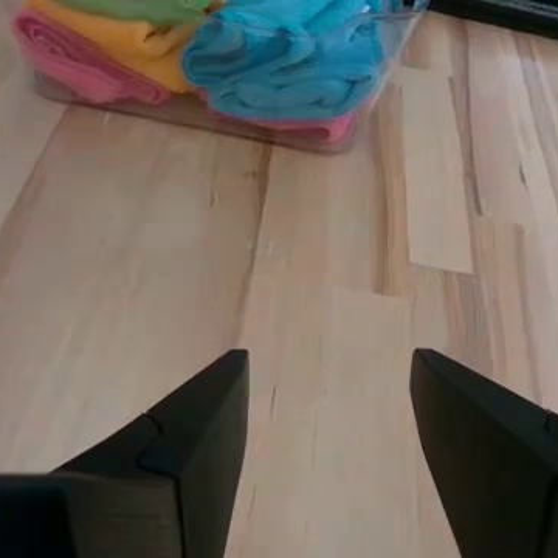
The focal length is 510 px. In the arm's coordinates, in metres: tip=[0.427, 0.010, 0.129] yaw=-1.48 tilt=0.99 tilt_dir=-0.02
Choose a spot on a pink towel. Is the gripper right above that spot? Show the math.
Pink towel: pixel (86, 70)
Where the gripper would land: (262, 505)
Error right in the image ~ -0.124 m
Error up in the image ~ 0.240 m
Image right, in the arm's axes = (cos(yaw), sin(yaw)) = (cos(-1.48), sin(-1.48)) = (0.091, -0.996)
Image up, in the arm's axes = (-sin(yaw), cos(yaw)) = (0.996, 0.091)
Move = error right * image right + error up * image up = -0.124 * (0.091, -0.996) + 0.240 * (0.996, 0.091) = (0.228, 0.145) m
New position = tip + move = (0.427, 0.010) + (0.228, 0.145) = (0.655, 0.155) m
Length of the move = sqrt(0.228**2 + 0.145**2) = 0.270 m
Lined up (within 0.02 m)? 0.270 >= 0.02, so no
